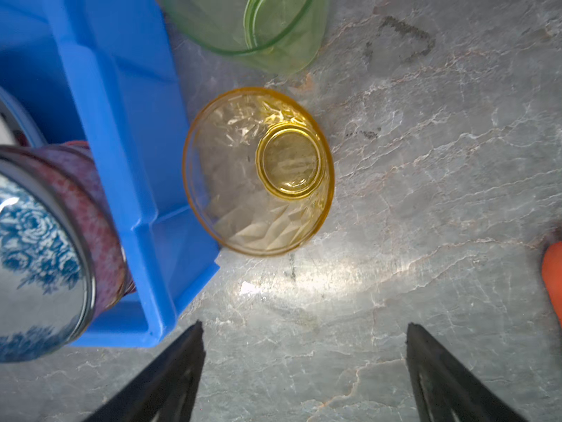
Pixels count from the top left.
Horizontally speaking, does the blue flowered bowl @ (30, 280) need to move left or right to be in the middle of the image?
right
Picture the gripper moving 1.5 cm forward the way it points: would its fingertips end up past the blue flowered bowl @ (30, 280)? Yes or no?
no
